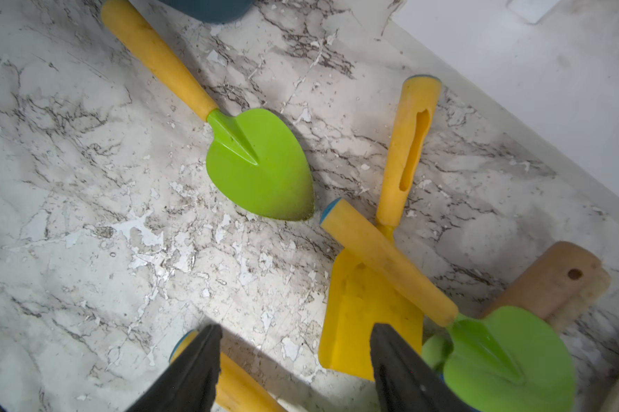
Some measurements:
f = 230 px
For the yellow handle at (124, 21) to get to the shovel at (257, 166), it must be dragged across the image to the right.
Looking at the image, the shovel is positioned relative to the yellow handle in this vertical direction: down.
